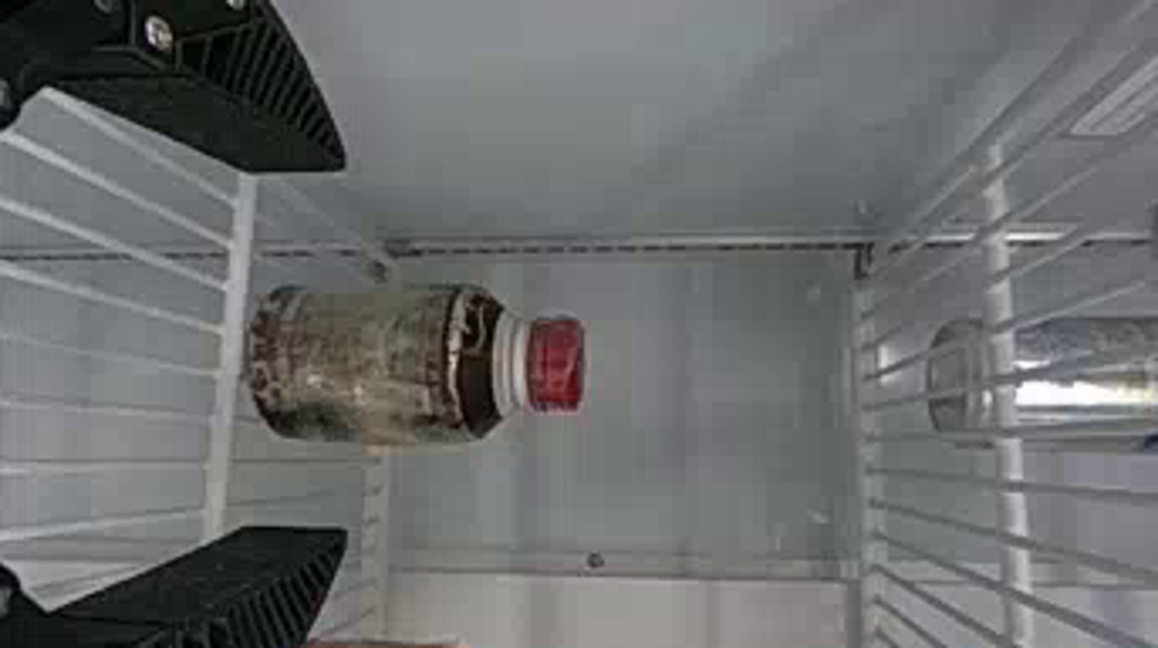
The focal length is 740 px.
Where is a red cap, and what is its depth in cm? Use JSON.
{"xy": [558, 335], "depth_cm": 28.7}
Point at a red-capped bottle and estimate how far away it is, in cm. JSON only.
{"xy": [410, 366], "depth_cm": 27.1}
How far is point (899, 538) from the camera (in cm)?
39.8
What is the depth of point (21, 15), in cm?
10.1
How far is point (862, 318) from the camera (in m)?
0.409
